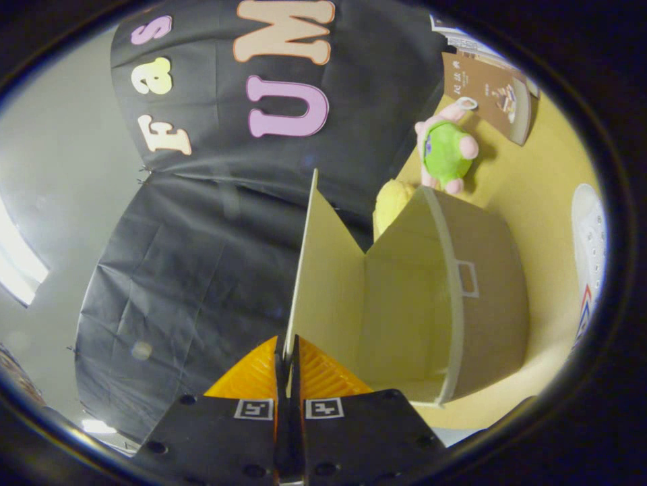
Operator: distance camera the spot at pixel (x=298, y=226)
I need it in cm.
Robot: 104.3
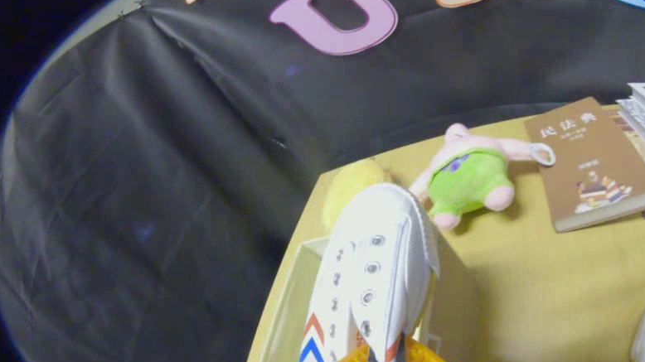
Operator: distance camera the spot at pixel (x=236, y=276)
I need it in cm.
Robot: 83.0
